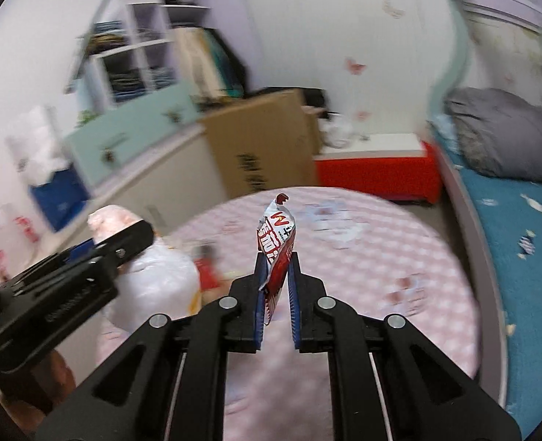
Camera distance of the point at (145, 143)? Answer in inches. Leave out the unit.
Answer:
35.2
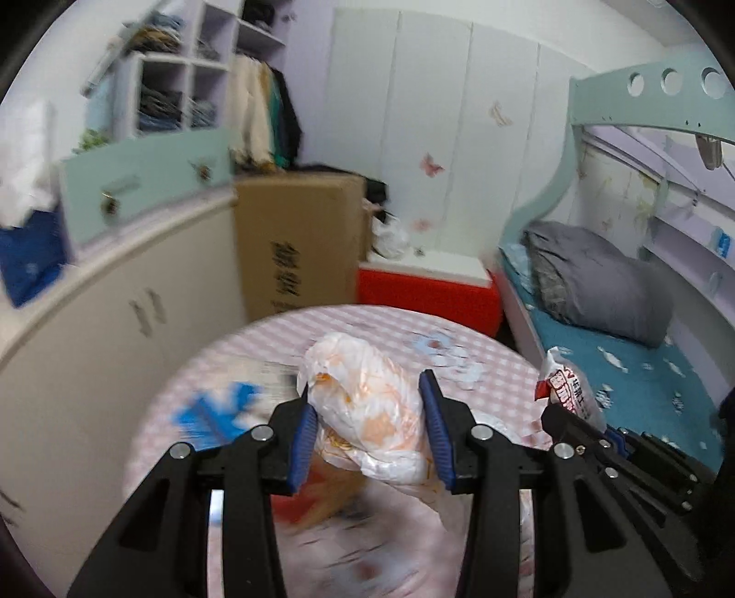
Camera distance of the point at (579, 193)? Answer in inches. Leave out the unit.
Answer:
49.1
